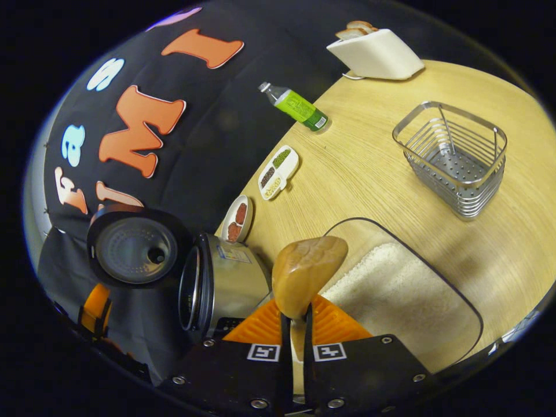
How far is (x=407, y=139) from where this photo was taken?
222mm

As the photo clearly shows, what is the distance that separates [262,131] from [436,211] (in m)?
0.62

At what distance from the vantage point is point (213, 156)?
65.3 centimetres

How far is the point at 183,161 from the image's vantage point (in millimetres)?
632

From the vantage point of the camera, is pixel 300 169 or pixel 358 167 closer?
pixel 358 167

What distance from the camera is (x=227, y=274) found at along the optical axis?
25.8cm

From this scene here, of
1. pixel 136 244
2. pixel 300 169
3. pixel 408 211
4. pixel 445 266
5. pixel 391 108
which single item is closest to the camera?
pixel 445 266

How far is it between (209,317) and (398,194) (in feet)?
1.07

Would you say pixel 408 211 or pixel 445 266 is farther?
pixel 408 211

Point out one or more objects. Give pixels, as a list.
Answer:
- rice tray (415,301)
- wooden spoon (305,272)

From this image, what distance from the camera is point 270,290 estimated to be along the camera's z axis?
279 mm

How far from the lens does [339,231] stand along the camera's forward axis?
0.900 feet

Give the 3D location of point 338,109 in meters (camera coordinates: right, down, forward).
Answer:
(0.158, -0.309, 0.421)

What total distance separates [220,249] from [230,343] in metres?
0.26

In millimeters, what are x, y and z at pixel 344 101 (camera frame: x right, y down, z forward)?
(178, -342, 413)

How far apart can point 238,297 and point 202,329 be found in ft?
0.27

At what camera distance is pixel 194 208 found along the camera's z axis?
0.78 m

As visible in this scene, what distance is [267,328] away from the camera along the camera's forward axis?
84mm
